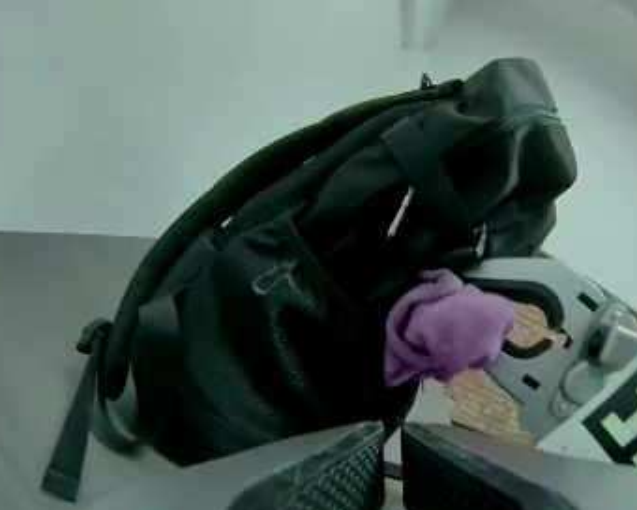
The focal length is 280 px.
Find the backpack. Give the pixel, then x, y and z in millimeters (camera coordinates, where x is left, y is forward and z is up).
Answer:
(298, 306), at (14, 191, -34)

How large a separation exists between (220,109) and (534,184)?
0.738 metres

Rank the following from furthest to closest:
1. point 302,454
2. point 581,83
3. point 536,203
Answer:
1. point 581,83
2. point 536,203
3. point 302,454

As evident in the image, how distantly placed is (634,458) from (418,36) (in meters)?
1.970

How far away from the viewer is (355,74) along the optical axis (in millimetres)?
1191

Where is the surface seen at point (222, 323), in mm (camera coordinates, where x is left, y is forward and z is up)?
(67, 192, -45)

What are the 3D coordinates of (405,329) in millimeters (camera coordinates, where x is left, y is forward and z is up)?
(-58, 181, -50)

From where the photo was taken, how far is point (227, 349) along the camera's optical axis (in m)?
0.190

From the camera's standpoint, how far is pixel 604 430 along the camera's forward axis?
7.9 centimetres

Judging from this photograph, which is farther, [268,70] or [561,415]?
[268,70]

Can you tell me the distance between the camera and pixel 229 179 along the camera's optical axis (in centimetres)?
23.7

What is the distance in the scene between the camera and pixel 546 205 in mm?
204

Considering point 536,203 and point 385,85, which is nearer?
point 536,203

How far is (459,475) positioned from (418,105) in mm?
232

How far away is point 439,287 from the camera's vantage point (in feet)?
0.573

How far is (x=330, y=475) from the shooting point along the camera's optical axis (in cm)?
7.0

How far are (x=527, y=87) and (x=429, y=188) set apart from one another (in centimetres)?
13.7

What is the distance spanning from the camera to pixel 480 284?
6.91 inches
